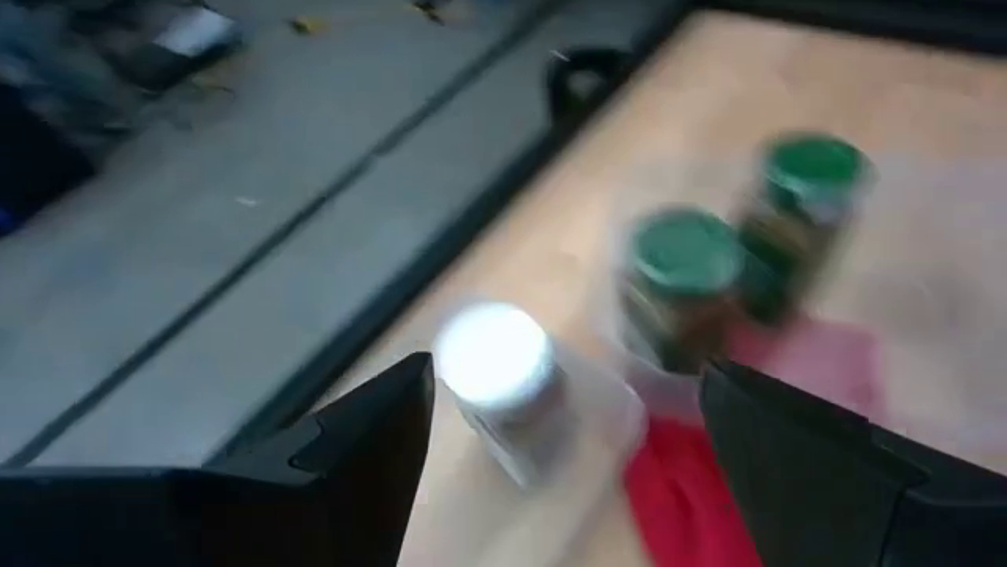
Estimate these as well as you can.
Which lies at the greater depth: the white cap or the white tag at (200, 25)? Reply in plain English.
Answer:
Of the two, the white cap and the white tag at (200, 25), the farther is the white tag.
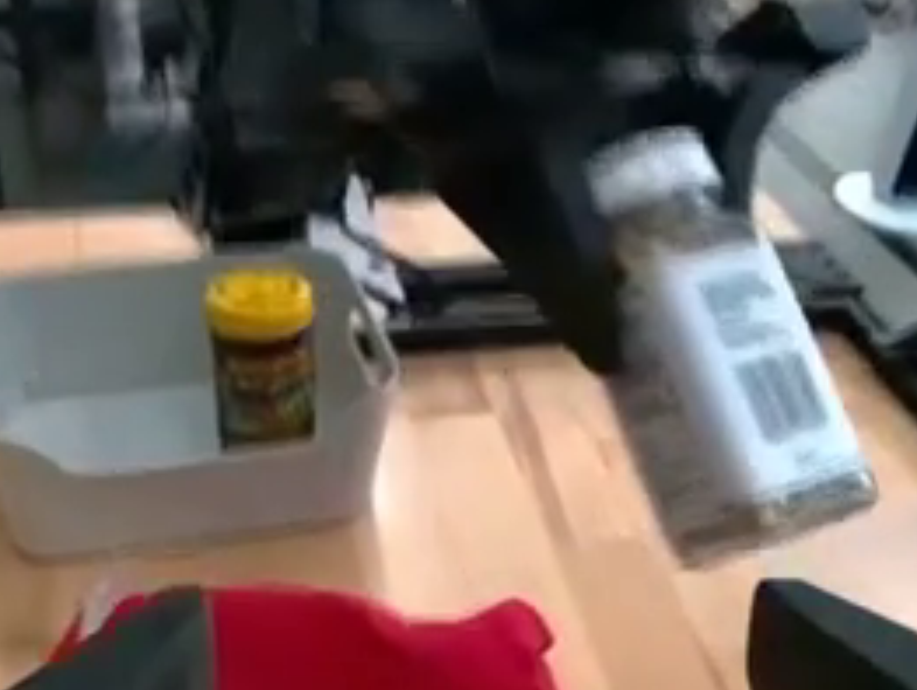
Which lies at the greater depth: the white cap at (659, 166) or the yellow jar? Reply in plain English.
Answer:
Of the two, the white cap at (659, 166) and the yellow jar, the farther is the yellow jar.
